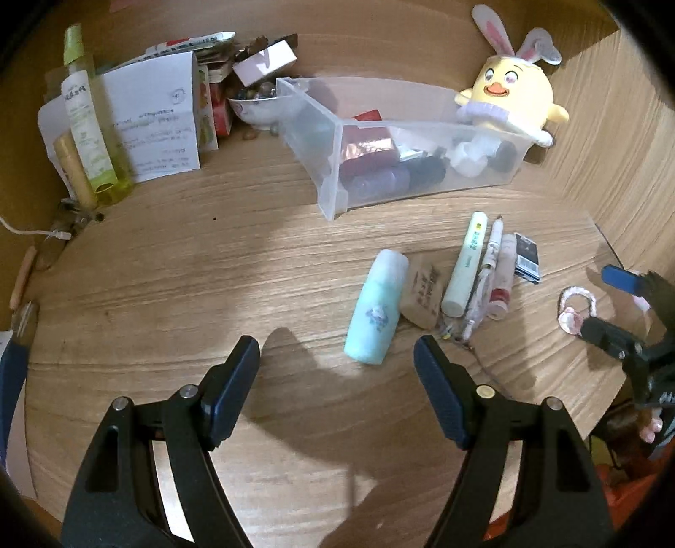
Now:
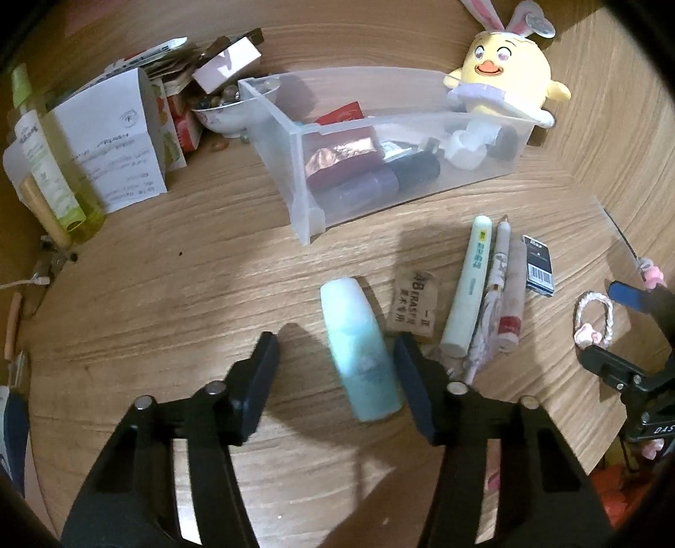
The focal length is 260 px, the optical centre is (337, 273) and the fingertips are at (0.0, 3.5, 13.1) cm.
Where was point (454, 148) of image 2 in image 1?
[459, 157]
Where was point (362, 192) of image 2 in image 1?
[379, 184]
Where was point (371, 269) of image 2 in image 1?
[384, 244]
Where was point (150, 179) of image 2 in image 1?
[186, 155]
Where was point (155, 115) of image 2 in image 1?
[197, 98]
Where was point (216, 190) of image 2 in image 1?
[248, 172]
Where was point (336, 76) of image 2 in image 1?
[359, 86]
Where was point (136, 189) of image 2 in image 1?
[170, 163]
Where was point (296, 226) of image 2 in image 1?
[323, 205]
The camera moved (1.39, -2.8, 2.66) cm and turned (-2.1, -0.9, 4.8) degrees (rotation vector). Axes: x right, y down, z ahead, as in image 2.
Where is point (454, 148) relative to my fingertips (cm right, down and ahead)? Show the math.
In image 1: (459, 157)
Lens distortion: too large to triangulate
Depth by eye ≈ 16.1 cm
Right of the camera ≈ 8.6 cm
Down from the camera ≈ -9.2 cm
Offset = (right, down, depth) - fingertips = (8.6, -9.2, 16.1) - (0.0, 3.5, 13.1) = (8.6, -12.7, 3.0) cm
Between the fingers? no
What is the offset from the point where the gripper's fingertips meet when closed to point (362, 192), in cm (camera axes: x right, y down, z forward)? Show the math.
In image 1: (379, 184)
Lens distortion: too large to triangulate
Depth by eye ≈ 15.7 cm
Right of the camera ≈ 1.5 cm
Down from the camera ≈ -5.1 cm
Offset = (right, down, depth) - fingertips = (1.5, -5.1, 15.7) - (0.0, 3.5, 13.1) = (1.5, -8.6, 2.6) cm
Between the fingers? no
